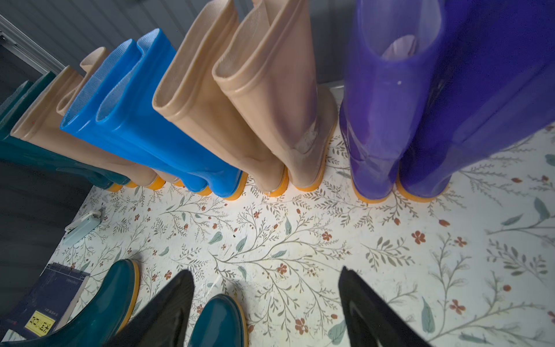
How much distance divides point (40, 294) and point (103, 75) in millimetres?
570

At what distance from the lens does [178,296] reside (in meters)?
0.080

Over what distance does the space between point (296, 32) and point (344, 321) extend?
1.098 ft

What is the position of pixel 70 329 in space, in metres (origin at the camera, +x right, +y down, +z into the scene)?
(-0.331, 0.250, 0.326)

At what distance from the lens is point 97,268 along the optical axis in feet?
1.558

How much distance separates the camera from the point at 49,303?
45.7cm

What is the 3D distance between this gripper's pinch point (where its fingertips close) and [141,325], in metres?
0.053

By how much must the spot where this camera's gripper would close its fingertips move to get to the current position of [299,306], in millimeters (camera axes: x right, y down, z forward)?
(46, 141, 198)

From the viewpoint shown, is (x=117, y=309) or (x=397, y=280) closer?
(x=397, y=280)

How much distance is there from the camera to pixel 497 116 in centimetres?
13.3

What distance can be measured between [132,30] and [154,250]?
0.503 metres

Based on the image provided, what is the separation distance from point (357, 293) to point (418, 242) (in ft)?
0.897

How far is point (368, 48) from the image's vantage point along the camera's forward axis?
4.39 inches

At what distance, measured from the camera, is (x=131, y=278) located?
39.9 centimetres

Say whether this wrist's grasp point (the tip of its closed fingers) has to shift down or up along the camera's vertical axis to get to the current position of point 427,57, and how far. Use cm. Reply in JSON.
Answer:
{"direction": "up", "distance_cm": 10.3}

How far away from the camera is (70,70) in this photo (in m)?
0.387

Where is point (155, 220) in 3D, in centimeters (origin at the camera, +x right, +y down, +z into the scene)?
(-27.8, 11.5, 48.1)

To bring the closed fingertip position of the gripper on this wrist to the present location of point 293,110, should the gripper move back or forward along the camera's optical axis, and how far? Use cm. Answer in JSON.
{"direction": "forward", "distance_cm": 13.1}

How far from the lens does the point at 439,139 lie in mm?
196

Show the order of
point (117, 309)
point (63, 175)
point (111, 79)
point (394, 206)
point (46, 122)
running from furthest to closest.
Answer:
point (63, 175)
point (117, 309)
point (46, 122)
point (394, 206)
point (111, 79)

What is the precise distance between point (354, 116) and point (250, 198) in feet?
0.935

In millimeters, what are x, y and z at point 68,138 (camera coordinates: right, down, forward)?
(-371, -55, 361)

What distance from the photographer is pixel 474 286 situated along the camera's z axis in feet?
0.784

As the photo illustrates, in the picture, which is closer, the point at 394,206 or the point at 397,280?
the point at 397,280

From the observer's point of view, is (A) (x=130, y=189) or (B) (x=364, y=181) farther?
(A) (x=130, y=189)

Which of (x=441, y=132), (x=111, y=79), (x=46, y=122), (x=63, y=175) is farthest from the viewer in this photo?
(x=63, y=175)
